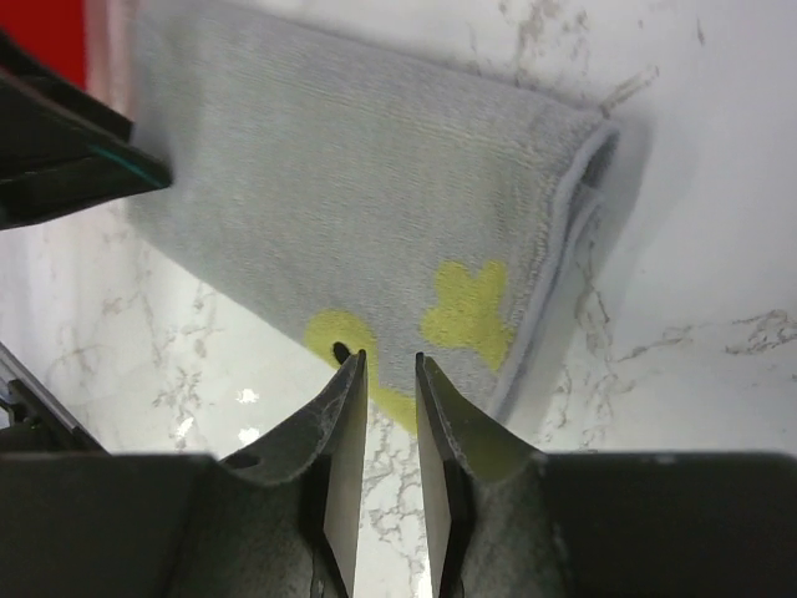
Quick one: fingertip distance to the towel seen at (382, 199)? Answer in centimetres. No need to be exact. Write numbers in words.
Eight centimetres
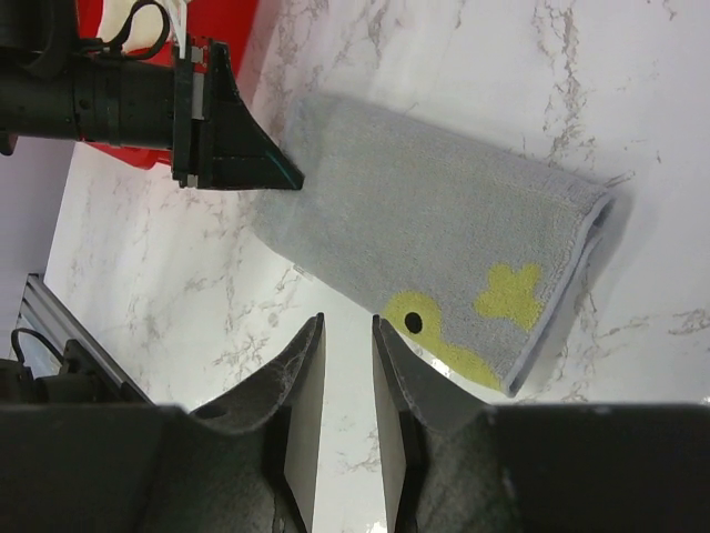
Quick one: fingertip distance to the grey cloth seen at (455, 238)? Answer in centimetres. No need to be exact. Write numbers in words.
Fifteen centimetres
